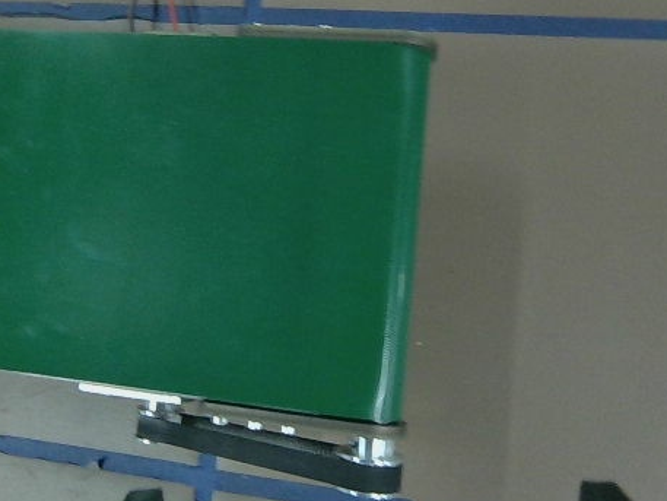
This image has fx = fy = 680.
What is the depth value of the spot at (263,269)?
A. 149 mm B. 923 mm C. 273 mm D. 502 mm
C
What is the depth value of the spot at (351,113)?
A. 563 mm B. 273 mm C. 1161 mm D. 133 mm
B
What is the depth value of the spot at (94,29)?
A. 706 mm B. 373 mm
B
What is the depth value of the spot at (35,436)?
A. 536 mm B. 358 mm
B
What is the depth value of the spot at (520,476)?
A. 320 mm B. 622 mm
A
What is the depth value of the spot at (86,60)?
A. 293 mm B. 183 mm
A
What's the distance from my viewpoint to the spot at (193,35)?
A. 284 mm B. 65 mm C. 594 mm D. 136 mm
A
